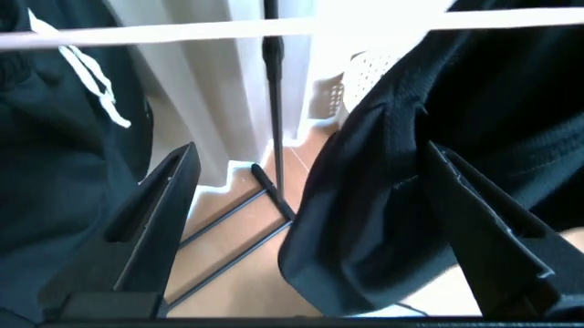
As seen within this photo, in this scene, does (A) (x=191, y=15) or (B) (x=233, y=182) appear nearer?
(A) (x=191, y=15)

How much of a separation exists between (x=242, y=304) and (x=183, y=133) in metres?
0.63

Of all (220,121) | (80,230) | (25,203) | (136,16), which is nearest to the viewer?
(25,203)

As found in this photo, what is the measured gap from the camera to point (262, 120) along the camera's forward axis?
1.05 m

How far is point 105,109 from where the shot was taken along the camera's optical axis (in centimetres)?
35.4

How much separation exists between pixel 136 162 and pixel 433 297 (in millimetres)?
1079

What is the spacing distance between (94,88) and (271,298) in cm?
93.5

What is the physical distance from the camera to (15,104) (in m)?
0.22

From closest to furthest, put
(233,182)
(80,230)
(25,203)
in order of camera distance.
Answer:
1. (25,203)
2. (80,230)
3. (233,182)

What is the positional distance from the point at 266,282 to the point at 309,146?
0.60 m

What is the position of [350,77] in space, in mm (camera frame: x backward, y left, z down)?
(-1188, -244, -342)

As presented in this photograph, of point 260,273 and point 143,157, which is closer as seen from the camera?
point 143,157

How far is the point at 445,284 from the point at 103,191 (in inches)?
45.42

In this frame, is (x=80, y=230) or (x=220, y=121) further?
(x=220, y=121)

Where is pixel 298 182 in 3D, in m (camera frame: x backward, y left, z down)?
(-1.253, -0.040, 0.079)

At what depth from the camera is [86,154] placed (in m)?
0.36

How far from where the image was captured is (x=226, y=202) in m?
1.21

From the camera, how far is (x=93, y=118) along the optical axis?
1.079ft

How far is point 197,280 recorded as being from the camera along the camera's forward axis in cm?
108.1

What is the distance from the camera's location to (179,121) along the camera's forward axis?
31.44 inches

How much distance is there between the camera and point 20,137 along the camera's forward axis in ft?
0.82

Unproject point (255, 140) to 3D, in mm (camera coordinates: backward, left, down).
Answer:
(-1084, 120, -83)

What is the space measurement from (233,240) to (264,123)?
459mm
